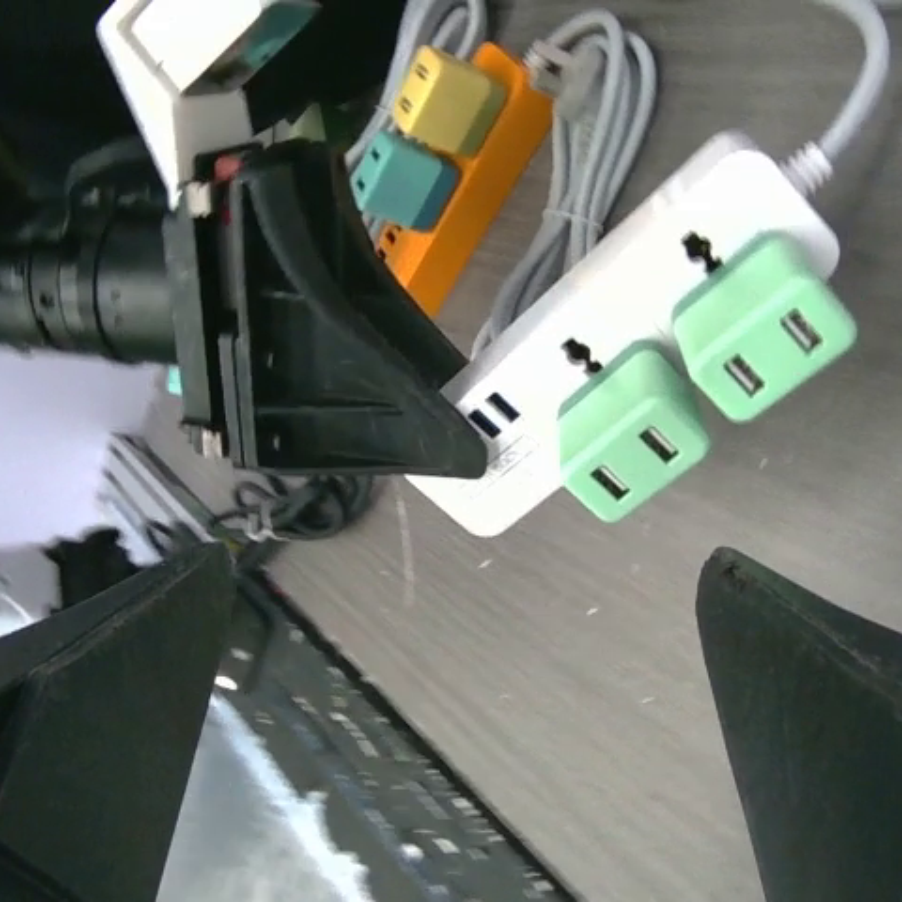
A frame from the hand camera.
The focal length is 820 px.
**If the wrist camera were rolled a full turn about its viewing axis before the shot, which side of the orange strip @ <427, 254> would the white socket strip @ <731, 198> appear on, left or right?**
right

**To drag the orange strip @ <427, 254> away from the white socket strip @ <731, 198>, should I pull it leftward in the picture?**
yes

